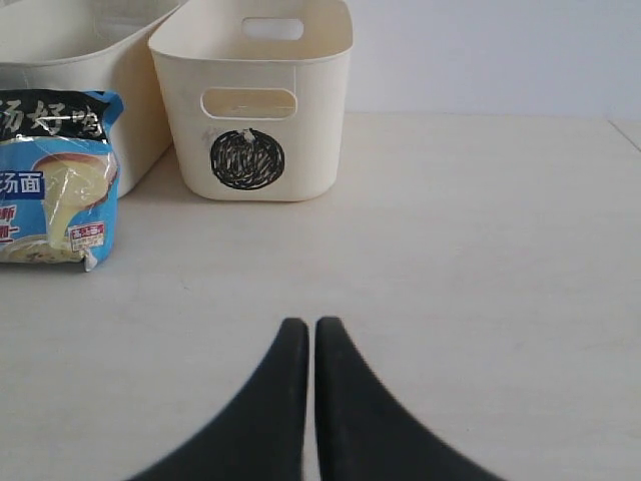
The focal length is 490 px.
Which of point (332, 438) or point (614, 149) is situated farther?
point (614, 149)

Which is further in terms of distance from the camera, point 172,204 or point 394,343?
point 172,204

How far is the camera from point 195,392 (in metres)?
0.311

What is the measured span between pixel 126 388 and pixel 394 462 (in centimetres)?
29.2

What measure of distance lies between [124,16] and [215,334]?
45.2cm

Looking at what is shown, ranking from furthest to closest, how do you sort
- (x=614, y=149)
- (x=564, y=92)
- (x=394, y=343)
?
(x=564, y=92)
(x=614, y=149)
(x=394, y=343)

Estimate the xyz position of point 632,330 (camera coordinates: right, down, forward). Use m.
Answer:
(0.226, 0.080, 0.359)

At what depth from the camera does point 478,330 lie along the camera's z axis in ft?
1.170

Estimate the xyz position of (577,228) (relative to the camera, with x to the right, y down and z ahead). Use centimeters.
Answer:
(23.7, 0.8, 45.7)

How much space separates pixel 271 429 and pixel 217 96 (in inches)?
16.81

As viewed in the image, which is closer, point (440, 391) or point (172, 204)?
point (440, 391)

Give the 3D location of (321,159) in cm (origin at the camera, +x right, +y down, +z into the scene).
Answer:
(0.2, -5.6, 46.3)

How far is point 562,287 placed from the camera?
39.5cm

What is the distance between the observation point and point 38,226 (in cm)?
37.9

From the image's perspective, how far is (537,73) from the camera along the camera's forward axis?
2.043ft

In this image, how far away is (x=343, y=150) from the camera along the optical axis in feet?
1.883

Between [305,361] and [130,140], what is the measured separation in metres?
0.430

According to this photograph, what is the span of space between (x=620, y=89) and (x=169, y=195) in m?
0.564

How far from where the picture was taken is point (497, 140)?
1.975 ft

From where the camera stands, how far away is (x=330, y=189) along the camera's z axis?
1.658 feet

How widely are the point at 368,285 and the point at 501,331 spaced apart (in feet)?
0.336

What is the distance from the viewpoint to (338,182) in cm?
51.7

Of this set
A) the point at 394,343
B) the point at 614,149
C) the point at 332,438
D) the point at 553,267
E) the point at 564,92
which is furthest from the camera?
the point at 564,92
